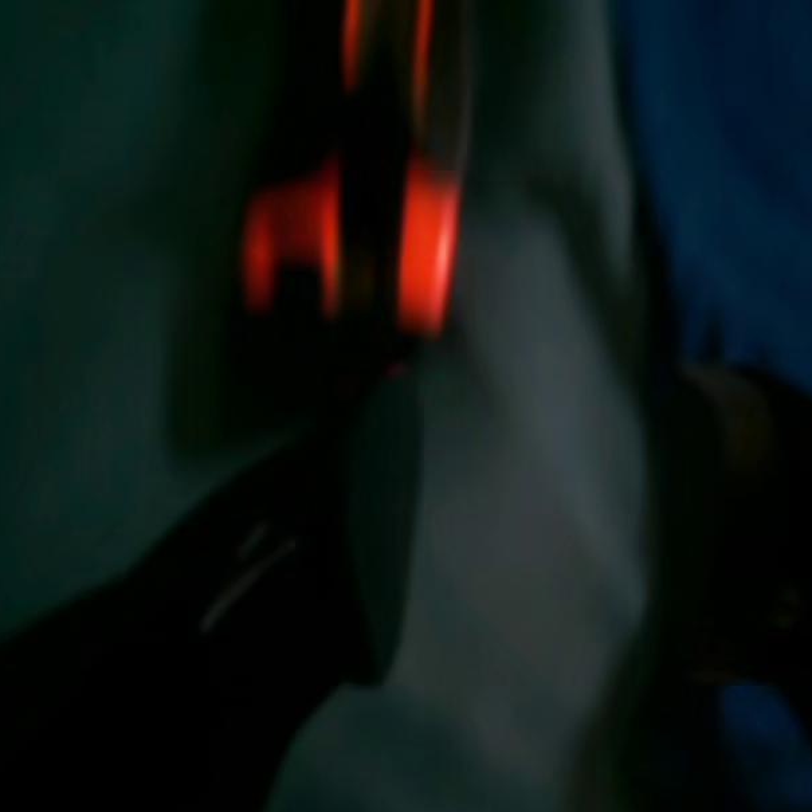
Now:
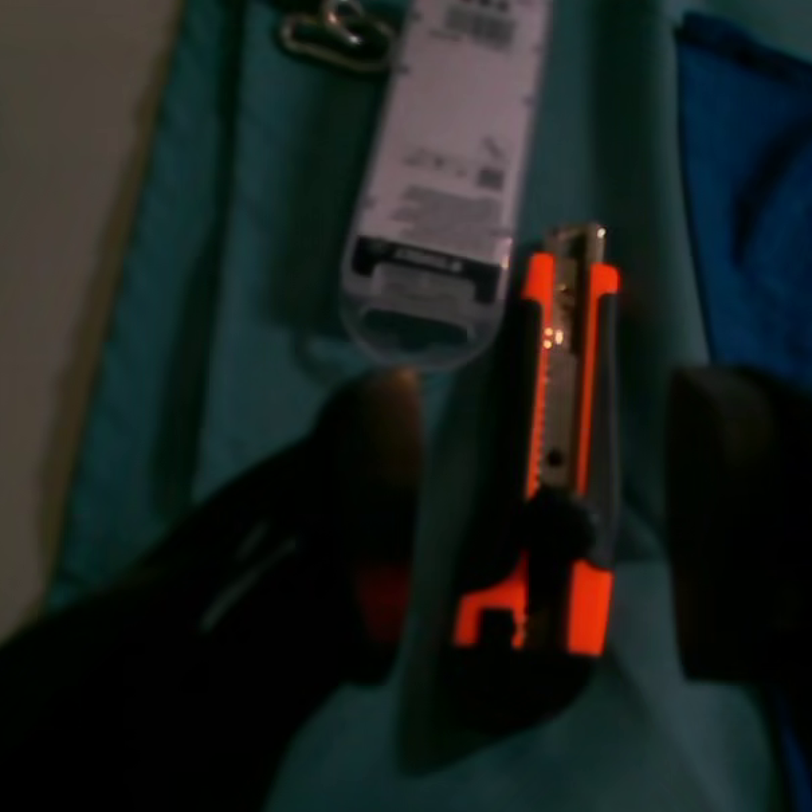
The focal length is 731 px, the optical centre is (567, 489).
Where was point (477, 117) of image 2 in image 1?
out of view
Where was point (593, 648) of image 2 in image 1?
[429, 299]
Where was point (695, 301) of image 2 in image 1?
out of view
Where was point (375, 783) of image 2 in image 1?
[134, 471]
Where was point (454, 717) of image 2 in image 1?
[245, 395]
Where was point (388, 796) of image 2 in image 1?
[154, 488]
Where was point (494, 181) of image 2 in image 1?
out of view
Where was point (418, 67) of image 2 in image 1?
out of view
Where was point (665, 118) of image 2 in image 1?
out of view
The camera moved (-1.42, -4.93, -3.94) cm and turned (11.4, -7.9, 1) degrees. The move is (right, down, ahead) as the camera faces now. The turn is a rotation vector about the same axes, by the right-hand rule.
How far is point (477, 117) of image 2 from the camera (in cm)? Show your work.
Same point in image 1: out of view, so can't triangulate
Estimated depth ≈ 23.6 cm
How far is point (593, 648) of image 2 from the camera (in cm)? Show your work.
Same point in image 1: (429, 299)
Lens distortion: small
Corrected for the turn = (429, 299) rotated by (-11.4, 7.9, -1) degrees = (532, 452)
Parallax in y = 452 - 648 = -196 px
Pixels from centre = 452 - 489 = -37 px
Depth = (focal length × move down - pixels from centre × move ahead) / parallax = (731 × (-4.93) - (-37) × (-3.94)) / (-196) = (-3603.83 - 145.78) / (-196) = -3749.61 / (-196) = 19.1 cm
